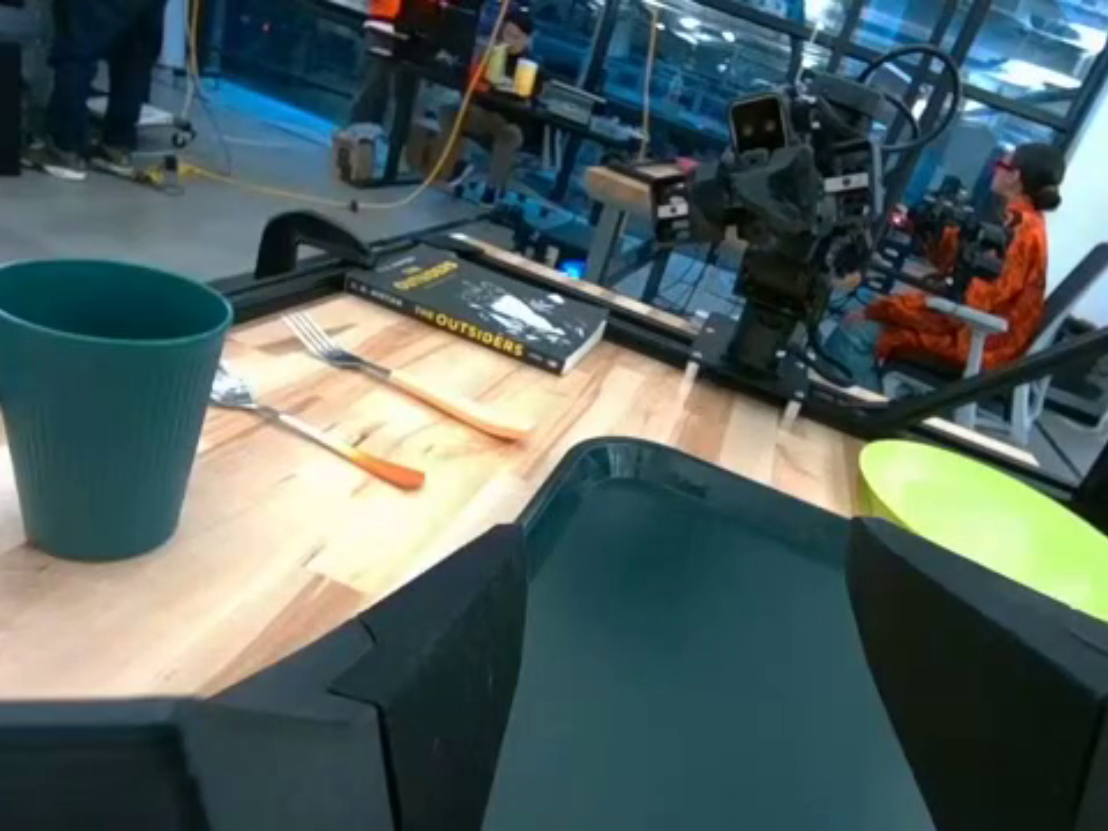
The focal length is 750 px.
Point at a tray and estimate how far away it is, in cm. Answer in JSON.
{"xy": [698, 719], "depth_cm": 33.1}
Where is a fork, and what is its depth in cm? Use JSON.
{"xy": [328, 354], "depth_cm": 53.6}
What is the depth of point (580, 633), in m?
0.356
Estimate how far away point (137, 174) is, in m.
3.321
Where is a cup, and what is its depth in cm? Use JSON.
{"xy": [114, 368], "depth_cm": 25.9}
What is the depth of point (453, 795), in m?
0.074
